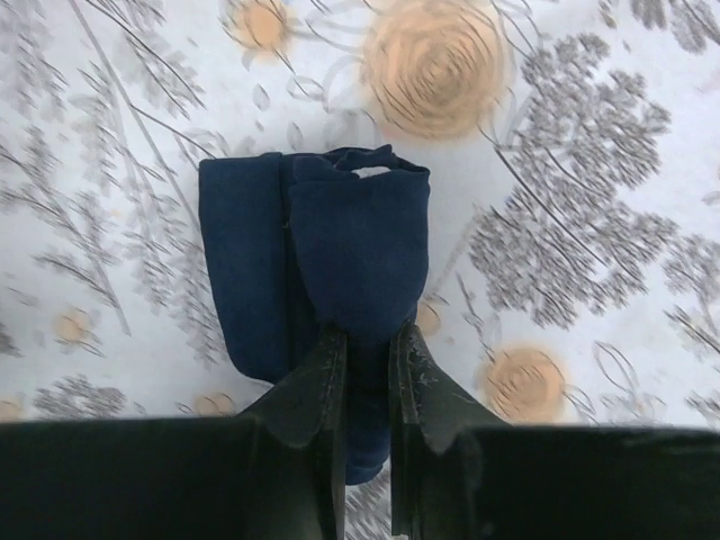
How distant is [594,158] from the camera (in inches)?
5.45

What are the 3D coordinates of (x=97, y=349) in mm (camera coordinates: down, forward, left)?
(31, 190, 101)

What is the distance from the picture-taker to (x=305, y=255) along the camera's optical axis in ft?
0.434

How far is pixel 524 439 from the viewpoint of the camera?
0.104 ft

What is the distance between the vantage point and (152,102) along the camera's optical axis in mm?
159

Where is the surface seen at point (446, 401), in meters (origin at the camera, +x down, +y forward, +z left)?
(0.023, 0.084, -0.015)

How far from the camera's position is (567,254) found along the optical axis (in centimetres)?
14.7

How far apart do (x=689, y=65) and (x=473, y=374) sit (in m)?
0.111

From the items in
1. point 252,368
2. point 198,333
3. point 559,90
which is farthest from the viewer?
point 198,333

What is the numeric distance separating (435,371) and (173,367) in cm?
12.3

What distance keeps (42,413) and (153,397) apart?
0.053 metres

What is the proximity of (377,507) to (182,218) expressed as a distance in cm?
13.1

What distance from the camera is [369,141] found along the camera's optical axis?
0.149 meters

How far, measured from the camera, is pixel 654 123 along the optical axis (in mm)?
133

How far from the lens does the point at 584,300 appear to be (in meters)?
0.150

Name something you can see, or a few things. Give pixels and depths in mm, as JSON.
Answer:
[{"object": "navy blue underwear", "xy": [356, 242], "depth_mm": 129}]

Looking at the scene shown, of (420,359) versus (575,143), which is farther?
(575,143)
